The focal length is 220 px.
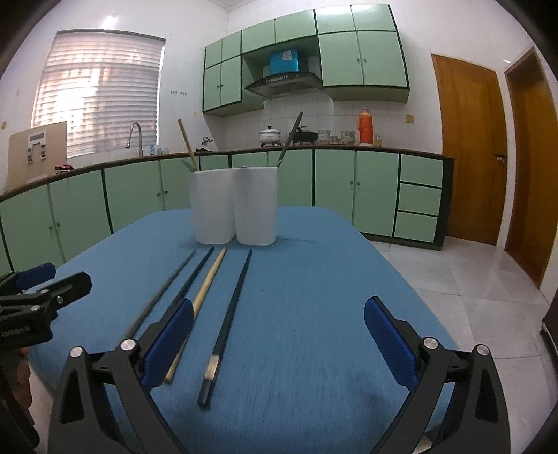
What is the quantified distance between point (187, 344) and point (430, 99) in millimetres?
2538

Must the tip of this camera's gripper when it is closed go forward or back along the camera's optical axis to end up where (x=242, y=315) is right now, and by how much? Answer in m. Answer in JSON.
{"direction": "forward", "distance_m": 0.053}

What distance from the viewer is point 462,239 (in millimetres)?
1665

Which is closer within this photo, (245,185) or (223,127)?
(245,185)

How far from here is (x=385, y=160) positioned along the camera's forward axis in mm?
1449

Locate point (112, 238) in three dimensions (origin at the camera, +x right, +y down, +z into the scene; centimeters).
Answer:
(-38.7, 0.1, 39.0)

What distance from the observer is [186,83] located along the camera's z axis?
1.909m

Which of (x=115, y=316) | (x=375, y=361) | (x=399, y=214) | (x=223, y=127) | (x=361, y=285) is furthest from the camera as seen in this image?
(x=223, y=127)

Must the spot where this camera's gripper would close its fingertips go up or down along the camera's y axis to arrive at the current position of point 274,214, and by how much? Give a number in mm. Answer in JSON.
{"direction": "up", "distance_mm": 74}

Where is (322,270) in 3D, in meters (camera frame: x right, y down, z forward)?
(0.053, 0.040, 0.260)

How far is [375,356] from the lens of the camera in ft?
0.423

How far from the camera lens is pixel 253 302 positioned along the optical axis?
0.659 feet

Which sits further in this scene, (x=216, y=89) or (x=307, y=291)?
(x=216, y=89)

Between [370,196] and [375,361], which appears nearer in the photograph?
[375,361]

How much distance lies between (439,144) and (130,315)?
2.458m

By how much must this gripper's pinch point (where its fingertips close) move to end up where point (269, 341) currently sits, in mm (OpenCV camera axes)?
(-8, 44, 24)

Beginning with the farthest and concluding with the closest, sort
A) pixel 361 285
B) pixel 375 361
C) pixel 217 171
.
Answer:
pixel 217 171 > pixel 361 285 > pixel 375 361

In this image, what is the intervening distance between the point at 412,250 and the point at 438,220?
0.339 m

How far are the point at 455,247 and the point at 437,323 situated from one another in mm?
2027

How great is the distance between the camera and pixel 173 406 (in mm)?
90

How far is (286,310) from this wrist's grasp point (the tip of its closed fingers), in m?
0.067

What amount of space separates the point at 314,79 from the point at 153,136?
5.625 feet

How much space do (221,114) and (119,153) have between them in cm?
148.1

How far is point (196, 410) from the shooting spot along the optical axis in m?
0.091

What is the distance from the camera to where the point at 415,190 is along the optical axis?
4.606ft

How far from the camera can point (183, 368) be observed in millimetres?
121

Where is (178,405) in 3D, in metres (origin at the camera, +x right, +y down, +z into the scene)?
(-0.062, 0.104, 0.091)
